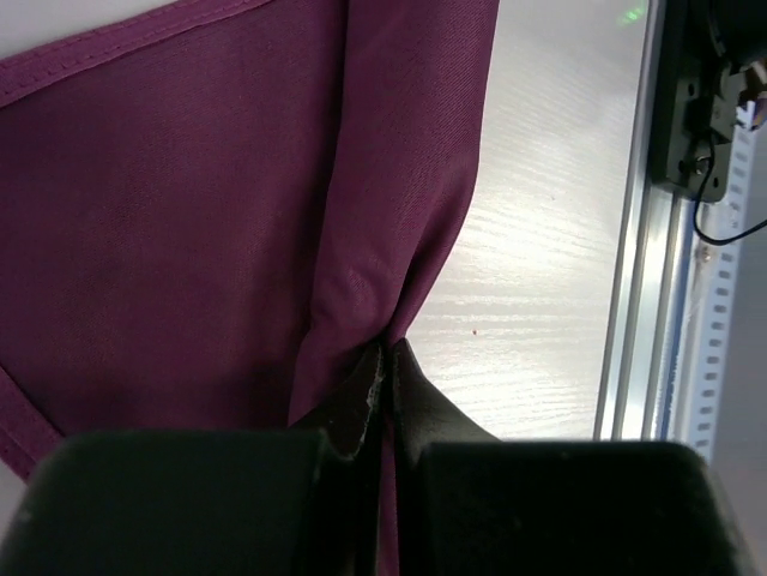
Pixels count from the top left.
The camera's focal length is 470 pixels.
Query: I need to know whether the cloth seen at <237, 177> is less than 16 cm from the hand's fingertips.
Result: yes
